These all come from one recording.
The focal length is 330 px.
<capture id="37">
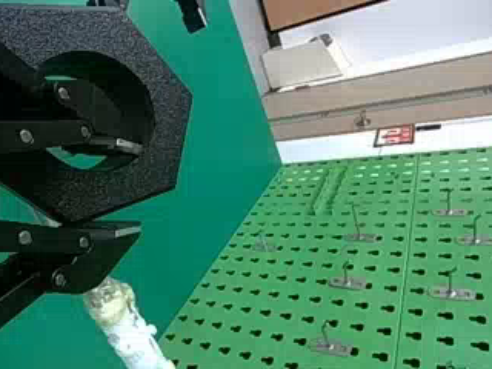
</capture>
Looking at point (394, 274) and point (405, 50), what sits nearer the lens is point (394, 274).
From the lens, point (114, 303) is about 33 cm away.
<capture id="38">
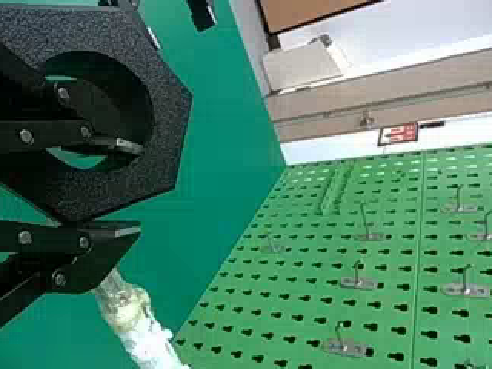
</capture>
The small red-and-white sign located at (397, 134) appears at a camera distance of 141 cm.
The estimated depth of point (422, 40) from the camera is 249 cm.
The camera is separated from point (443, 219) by 75 cm.
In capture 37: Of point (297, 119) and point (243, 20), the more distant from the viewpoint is point (243, 20).
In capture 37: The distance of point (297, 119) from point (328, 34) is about 129 cm.
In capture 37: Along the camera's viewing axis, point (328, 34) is 281 cm out.
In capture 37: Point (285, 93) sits 227 cm from the camera.
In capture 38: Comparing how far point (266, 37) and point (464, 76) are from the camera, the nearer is point (464, 76).
